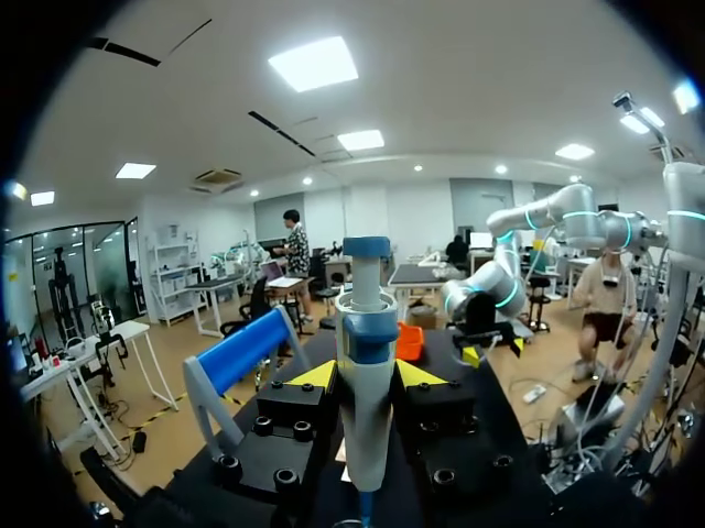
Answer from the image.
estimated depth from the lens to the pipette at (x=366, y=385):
0.08 meters.
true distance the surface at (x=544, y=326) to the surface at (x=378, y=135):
3.37 meters.
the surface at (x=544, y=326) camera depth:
2.28 meters.
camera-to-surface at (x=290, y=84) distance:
1.41 meters.
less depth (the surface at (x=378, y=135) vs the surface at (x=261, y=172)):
The surface at (x=378, y=135).
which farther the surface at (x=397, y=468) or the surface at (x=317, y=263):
The surface at (x=317, y=263).
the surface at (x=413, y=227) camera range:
5.31 meters.
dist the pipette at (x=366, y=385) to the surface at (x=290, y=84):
2.23 meters.
